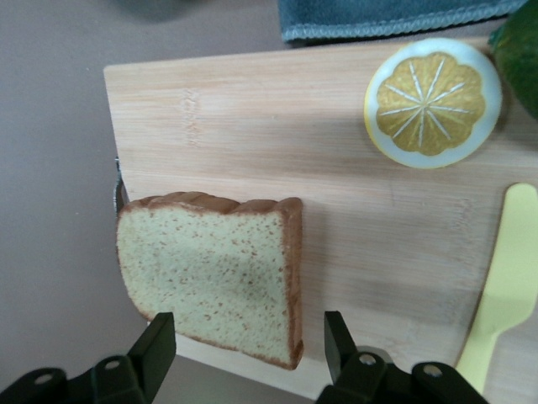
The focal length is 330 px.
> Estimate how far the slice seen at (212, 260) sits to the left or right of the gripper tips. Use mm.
Left 27 millimeters.
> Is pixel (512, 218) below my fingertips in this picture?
No.
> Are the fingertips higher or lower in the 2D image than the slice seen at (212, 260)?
Lower.
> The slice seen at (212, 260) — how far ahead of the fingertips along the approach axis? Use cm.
5.3 centimeters.
